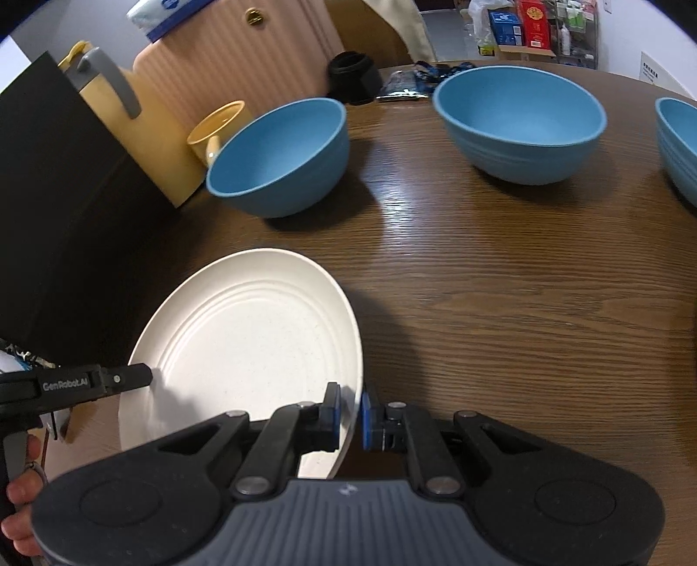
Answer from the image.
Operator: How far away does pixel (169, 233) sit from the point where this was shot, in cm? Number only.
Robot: 38.8
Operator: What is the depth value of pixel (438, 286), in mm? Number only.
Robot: 227
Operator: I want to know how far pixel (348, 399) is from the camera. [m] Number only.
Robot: 0.142
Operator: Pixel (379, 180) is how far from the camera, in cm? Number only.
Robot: 29.7
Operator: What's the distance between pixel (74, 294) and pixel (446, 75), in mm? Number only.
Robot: 516
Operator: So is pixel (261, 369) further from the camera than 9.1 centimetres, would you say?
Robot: Yes.
